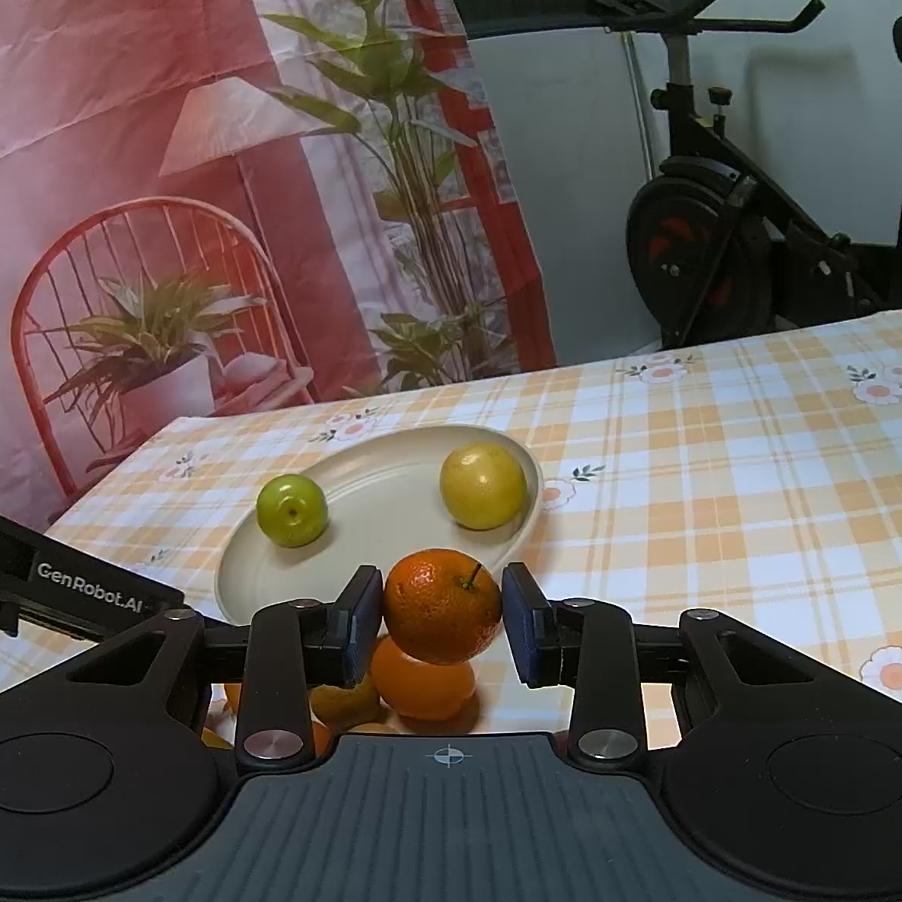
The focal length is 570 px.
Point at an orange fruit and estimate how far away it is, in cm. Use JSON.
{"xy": [440, 597], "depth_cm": 13.3}
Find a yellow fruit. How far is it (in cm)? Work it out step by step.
Pixel: (482, 484)
Edge pixels: (472, 444), (493, 527)
Size in the image = √((493 − 472)² + (527 − 444)²) = 86 px
True size ≈ 4.5 cm
Depth = focal length × true size / size in the image = 570 × 4.5 / 86 = 29.8 cm
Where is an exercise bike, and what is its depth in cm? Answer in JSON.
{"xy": [728, 257], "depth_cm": 111.0}
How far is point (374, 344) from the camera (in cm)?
92.5
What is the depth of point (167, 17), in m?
0.578
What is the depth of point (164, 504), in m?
0.484
